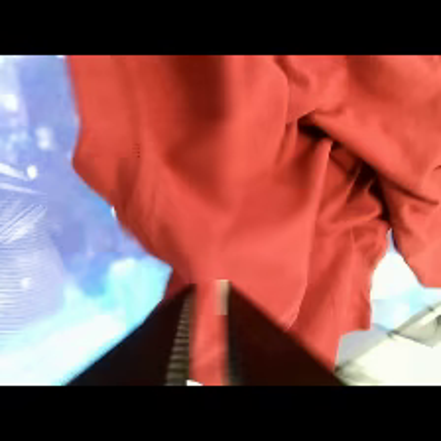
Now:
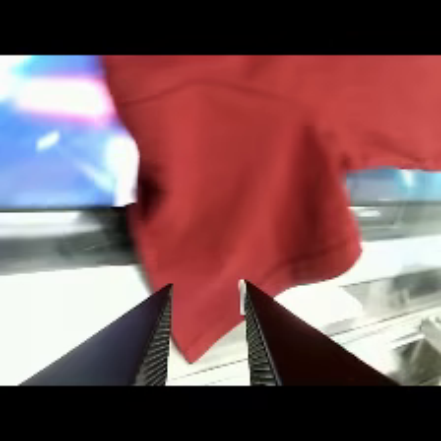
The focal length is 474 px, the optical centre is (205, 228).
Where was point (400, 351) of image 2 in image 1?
out of view
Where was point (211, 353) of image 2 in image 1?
out of view
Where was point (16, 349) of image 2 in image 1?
out of view
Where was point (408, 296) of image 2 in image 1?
out of view
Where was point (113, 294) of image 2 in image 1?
out of view
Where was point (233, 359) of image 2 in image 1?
out of view
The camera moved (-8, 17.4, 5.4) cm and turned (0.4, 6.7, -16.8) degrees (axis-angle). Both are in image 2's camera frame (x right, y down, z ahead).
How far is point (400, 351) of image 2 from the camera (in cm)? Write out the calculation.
Match in image 1: out of view, so can't triangulate
Depth by eye ~ 51.1 cm
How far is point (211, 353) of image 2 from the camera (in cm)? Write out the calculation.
Match in image 1: out of view, so can't triangulate
Depth by eye ~ 34.2 cm
